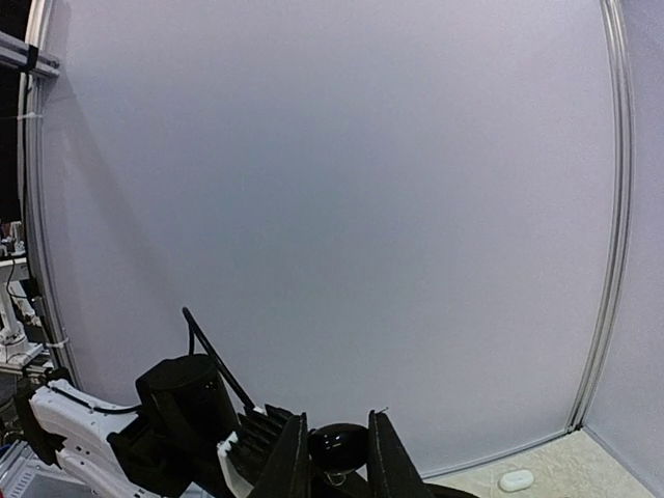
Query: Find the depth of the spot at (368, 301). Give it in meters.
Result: 0.515m or so.
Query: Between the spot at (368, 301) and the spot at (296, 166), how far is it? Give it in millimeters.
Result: Roughly 219mm.
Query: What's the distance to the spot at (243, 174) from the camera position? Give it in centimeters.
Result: Somewhere near 45.6cm.
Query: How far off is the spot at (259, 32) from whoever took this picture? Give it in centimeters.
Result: Roughly 41.7cm.
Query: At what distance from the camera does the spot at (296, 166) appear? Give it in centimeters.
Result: I'd say 46.3cm.
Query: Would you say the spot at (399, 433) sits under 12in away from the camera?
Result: no
